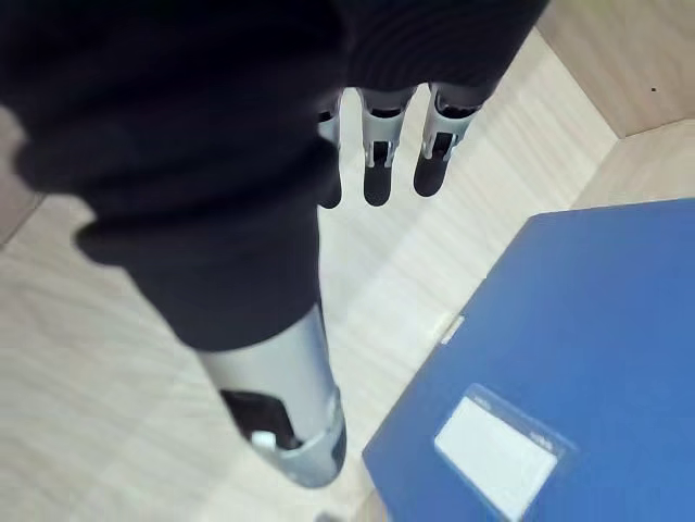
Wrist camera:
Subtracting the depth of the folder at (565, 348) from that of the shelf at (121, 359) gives 0.042 m.
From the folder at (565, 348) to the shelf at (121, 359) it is 0.331 m.
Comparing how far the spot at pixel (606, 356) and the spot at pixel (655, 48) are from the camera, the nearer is the spot at pixel (606, 356).
